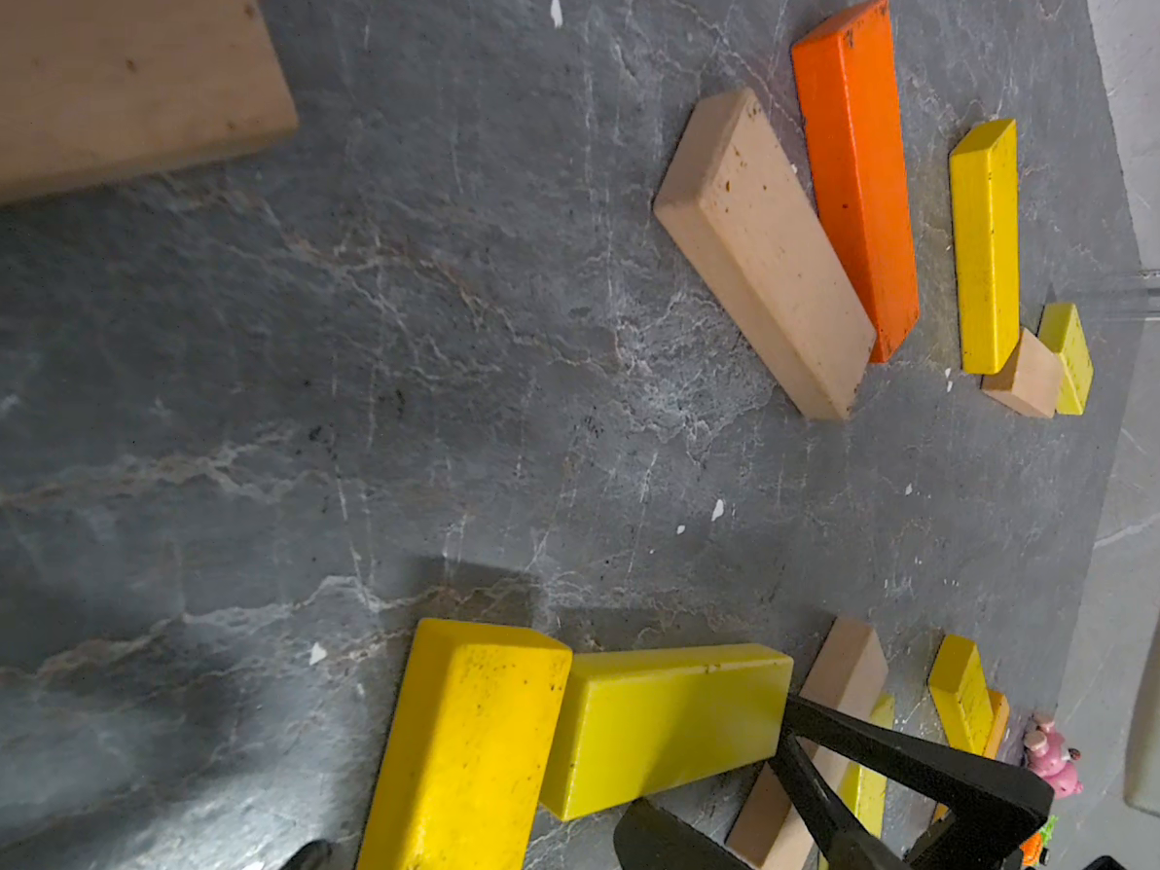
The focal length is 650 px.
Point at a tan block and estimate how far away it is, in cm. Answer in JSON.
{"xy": [738, 216], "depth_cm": 14.3}
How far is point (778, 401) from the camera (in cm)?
19.3
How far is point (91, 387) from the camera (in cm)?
8.2
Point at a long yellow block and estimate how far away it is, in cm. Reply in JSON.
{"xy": [984, 163], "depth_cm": 24.2}
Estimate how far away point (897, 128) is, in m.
0.186
